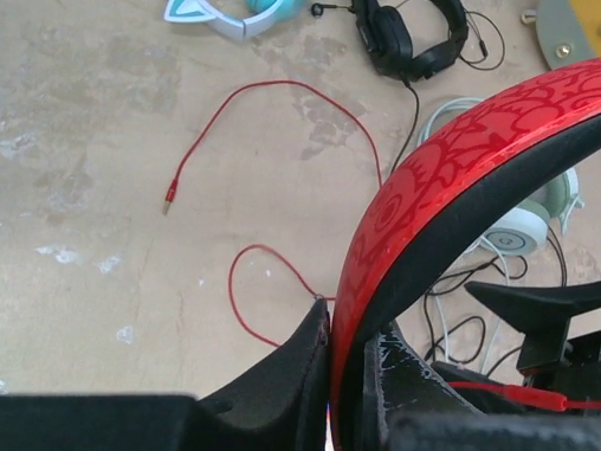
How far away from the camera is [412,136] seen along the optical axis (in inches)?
26.52

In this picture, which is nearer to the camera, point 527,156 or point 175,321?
point 527,156

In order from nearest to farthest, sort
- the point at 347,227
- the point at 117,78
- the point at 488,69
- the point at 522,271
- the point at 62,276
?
the point at 62,276 → the point at 117,78 → the point at 347,227 → the point at 522,271 → the point at 488,69

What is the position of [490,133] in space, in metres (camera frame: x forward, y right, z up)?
(0.097, 0.038, 0.019)

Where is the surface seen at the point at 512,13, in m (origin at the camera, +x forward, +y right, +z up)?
(0.787, 0.348, 0.349)

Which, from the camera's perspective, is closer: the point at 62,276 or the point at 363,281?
the point at 363,281

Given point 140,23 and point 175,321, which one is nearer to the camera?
point 175,321

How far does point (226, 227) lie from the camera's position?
57.0 cm

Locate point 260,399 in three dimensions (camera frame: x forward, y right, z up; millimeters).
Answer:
(81, -6, -27)

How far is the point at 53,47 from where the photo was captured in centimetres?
54.4

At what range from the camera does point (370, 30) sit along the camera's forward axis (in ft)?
2.059

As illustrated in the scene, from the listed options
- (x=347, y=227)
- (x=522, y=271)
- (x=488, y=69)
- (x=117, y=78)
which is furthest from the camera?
(x=488, y=69)

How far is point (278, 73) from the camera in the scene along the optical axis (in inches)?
24.49

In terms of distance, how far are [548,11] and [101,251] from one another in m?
0.701

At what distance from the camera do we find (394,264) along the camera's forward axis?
0.104 m

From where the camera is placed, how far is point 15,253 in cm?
50.2

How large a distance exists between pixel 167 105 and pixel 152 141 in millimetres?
43

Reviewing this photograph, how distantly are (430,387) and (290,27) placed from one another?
0.619 metres

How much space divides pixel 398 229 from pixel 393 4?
0.684 m

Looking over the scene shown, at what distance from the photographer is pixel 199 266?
1.814 ft

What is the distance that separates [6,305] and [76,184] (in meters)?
0.124

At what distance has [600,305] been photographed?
0.375 meters
